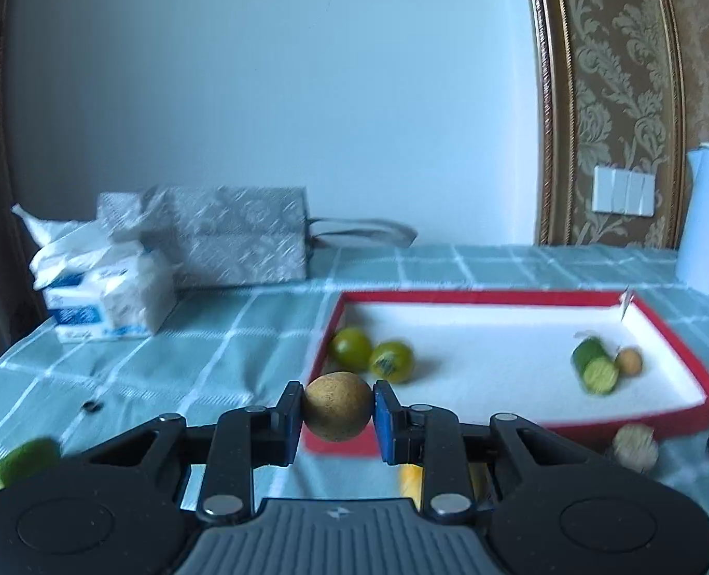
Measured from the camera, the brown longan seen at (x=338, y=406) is 0.127 meters away.
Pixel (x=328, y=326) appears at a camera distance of 0.312 meters.
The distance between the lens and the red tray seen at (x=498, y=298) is 0.366 meters.
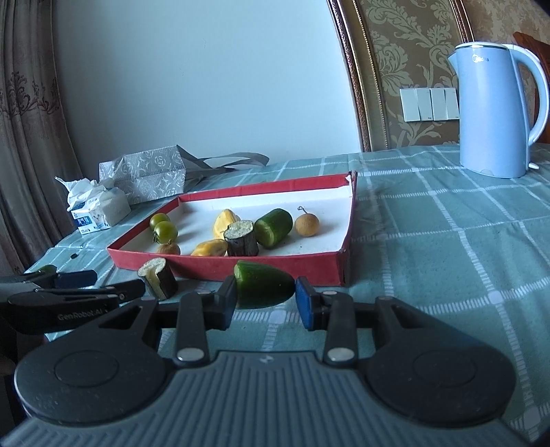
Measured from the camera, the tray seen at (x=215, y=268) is 0.233 meters away.
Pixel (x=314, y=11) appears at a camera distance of 0.544 meters.
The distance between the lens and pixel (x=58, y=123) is 0.883 meters.
